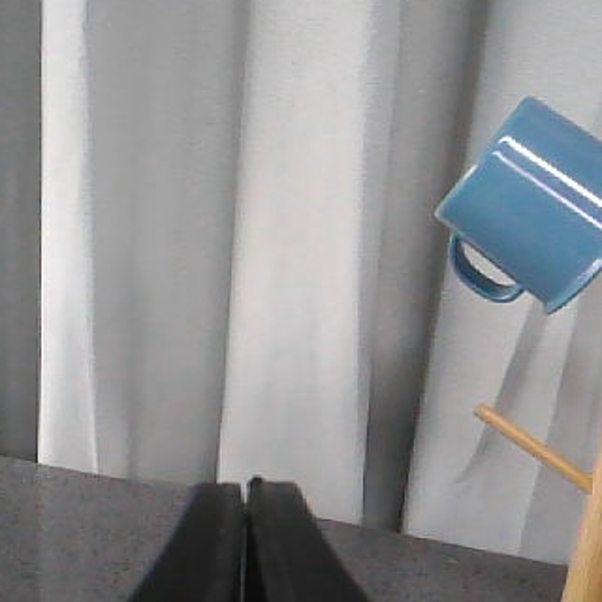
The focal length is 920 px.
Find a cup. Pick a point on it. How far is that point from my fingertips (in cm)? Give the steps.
Where the fingertips would meet: pixel (263, 580), depth ≈ 11.7 cm
Cup: pixel (550, 202), depth ≈ 37.2 cm
Forward = object depth − fingertip depth = 37.2 − 11.7 = 25.5 cm
Right of the fingertips ≈ 12.1 cm
Down from the fingertips ≈ -8.2 cm
Straight-line distance = √(forward² + right² + down²) = √(25.5² + 12.1² + (-8.2)²) = 29.4 cm
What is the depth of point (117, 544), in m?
0.598
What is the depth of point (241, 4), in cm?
55.3
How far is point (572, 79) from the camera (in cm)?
49.6
